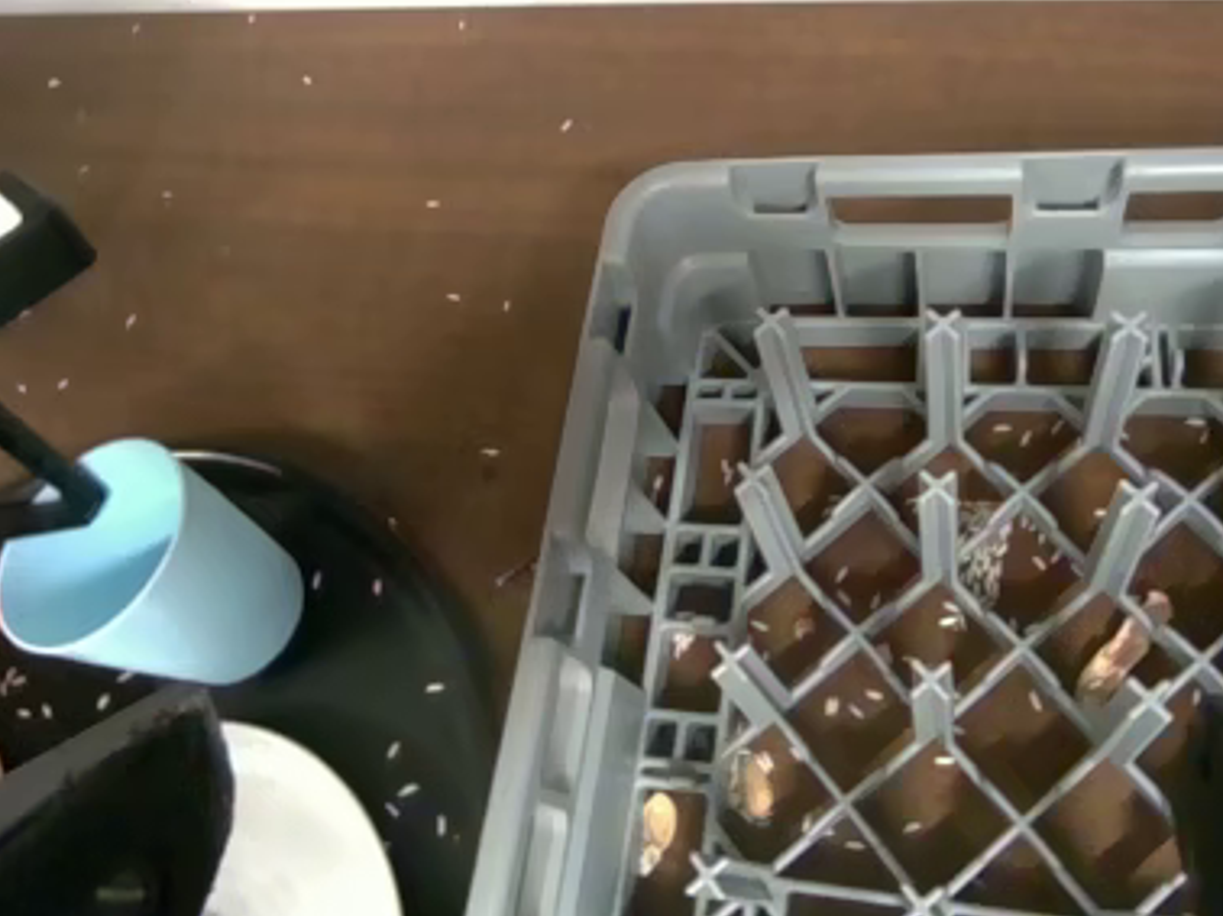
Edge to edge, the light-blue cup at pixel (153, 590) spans 8.3 centimeters.
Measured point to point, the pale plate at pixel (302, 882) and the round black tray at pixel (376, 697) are 6.6 centimeters apart.
